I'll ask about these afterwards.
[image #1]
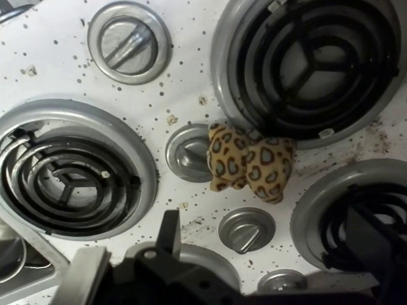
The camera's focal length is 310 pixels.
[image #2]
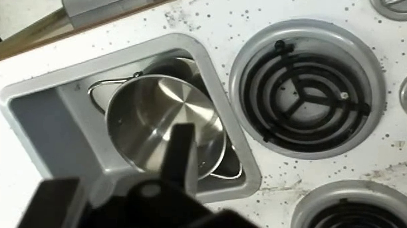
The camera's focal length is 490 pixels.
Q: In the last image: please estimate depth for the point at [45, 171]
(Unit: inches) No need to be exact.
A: Looking through the camera, the point at [45, 171] is about 22in away.
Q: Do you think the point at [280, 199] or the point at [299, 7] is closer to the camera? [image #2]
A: Of the point at [280, 199] and the point at [299, 7], nearest the camera position is the point at [299, 7].
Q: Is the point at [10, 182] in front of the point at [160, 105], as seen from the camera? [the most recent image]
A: no
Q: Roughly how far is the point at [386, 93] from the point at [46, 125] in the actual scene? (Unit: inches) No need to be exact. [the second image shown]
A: The actual distance between the point at [386, 93] and the point at [46, 125] is close to 14in.
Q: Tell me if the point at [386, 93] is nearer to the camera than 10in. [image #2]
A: no
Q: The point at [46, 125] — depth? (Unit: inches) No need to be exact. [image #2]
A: The distance between the lens and the point at [46, 125] is 22in.
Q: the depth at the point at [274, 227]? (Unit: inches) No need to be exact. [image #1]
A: The distance between the lens and the point at [274, 227] is 12in.
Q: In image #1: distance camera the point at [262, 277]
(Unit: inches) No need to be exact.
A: The estimated depth of the point at [262, 277] from the camera is 14in.
